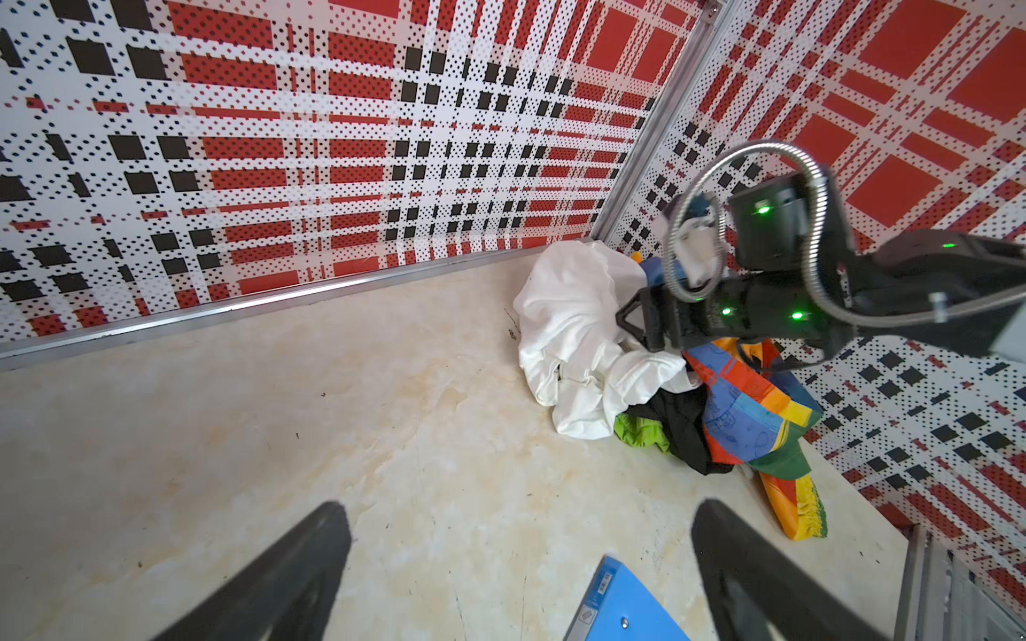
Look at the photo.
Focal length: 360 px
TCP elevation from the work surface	294 millimeters
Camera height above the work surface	391 millimeters
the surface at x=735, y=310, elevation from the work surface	242 millimeters
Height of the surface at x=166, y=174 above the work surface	139 millimeters
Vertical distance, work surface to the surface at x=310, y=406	0 millimeters
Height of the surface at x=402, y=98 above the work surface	226 millimeters
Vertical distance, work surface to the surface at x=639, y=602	16 millimeters
